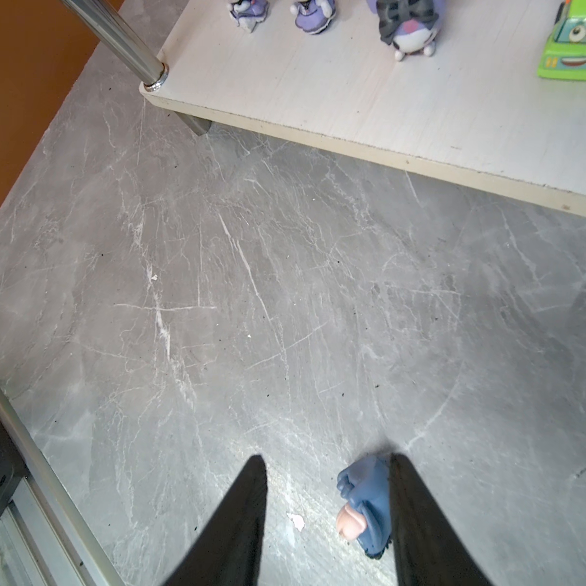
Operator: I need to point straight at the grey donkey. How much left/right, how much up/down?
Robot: 1.9cm to the right, 9.4cm down.
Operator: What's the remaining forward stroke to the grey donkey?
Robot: 5.1cm.
